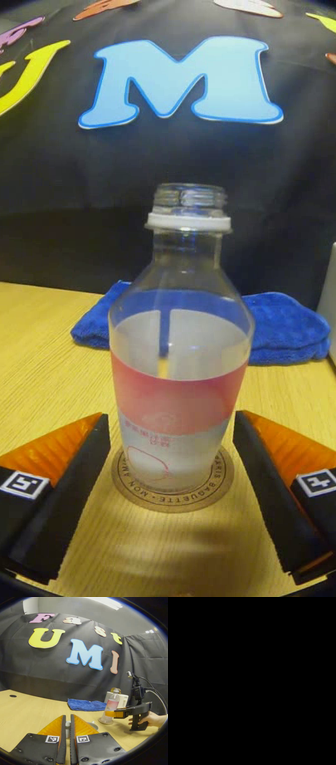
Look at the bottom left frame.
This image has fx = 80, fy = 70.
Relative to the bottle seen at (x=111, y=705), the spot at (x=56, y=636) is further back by 0.28 m.
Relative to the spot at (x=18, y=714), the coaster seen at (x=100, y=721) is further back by 0.15 m.
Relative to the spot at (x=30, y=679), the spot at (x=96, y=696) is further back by 0.22 m.
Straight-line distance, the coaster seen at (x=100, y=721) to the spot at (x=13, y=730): 0.38 m.
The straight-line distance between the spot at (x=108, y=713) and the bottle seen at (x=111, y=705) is 0.04 m.
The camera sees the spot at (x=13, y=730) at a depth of 0.09 m.
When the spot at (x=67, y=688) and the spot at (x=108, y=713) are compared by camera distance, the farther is the spot at (x=67, y=688).
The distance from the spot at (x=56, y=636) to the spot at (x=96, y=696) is 0.80 m.
